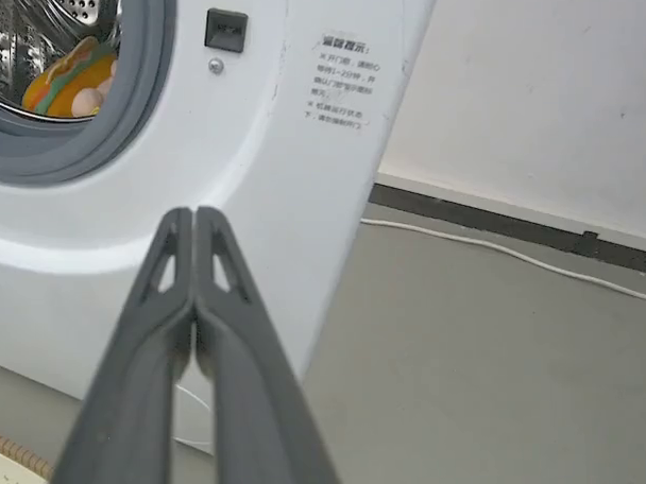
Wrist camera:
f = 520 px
<question>Along the viewing direction, how far away is the point at (298, 120), in centimetres?</question>
<answer>28.6 cm.</answer>
<question>Can you tell how far the point at (517, 143) is from the camera, in centimetres?</question>
<answer>86.7 cm.</answer>
<question>what depth is the point at (301, 344) at
Answer in centimetres.</question>
<answer>40.8 cm.</answer>
<question>If I drew a straight line from the point at (509, 134) to the point at (366, 36), how long would it be, in centimetres?</question>
<answer>66.0 cm.</answer>
<question>Not the pixel distance, the real one: how far is the point at (481, 124) from the point at (517, 143), in centimetres?</question>
<answer>6.0 cm.</answer>
<question>the point at (366, 36) further than 11 cm from cam</question>
<answer>Yes.</answer>
